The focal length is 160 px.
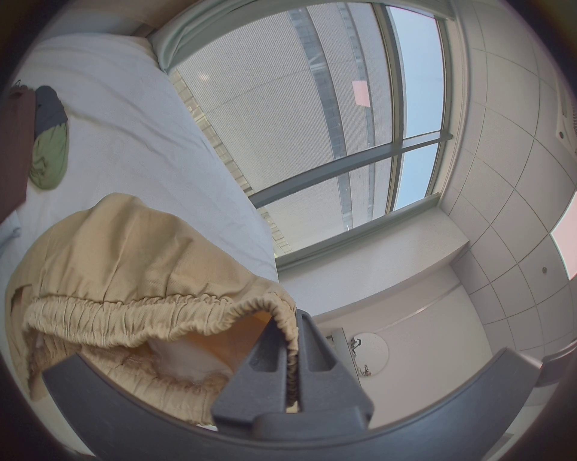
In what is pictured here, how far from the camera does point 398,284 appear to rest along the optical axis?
165.8cm

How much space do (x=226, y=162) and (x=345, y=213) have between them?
1463 millimetres

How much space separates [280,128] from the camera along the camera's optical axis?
1108 mm

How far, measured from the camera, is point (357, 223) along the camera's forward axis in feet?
6.842

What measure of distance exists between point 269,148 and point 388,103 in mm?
1216

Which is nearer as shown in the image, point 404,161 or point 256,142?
point 256,142

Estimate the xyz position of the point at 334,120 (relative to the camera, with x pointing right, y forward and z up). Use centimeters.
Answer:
(39.1, 112.9, 94.4)

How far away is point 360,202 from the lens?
180.5 centimetres

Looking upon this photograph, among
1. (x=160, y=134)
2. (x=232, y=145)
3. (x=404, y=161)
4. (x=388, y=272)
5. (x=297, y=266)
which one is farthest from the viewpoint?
(x=297, y=266)

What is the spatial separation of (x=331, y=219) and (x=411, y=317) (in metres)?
1.965

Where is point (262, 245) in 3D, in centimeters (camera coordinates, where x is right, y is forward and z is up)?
(-21.3, 126.0, -12.0)

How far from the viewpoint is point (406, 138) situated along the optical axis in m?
1.312

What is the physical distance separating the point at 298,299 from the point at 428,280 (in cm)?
212.9

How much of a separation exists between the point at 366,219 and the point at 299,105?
1678mm

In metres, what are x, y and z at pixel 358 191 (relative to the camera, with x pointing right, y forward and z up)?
(0.810, 1.672, 0.454)

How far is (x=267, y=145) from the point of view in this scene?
3.928ft

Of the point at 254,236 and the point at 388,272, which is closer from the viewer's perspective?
the point at 254,236

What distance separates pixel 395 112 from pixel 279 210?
5.086 feet

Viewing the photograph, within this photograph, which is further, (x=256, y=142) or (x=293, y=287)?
(x=293, y=287)

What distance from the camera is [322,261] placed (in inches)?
81.53

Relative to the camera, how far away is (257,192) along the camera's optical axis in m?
1.520

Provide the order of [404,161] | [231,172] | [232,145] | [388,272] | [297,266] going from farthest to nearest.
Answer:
[297,266], [388,272], [404,161], [231,172], [232,145]

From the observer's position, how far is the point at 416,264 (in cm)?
163.0
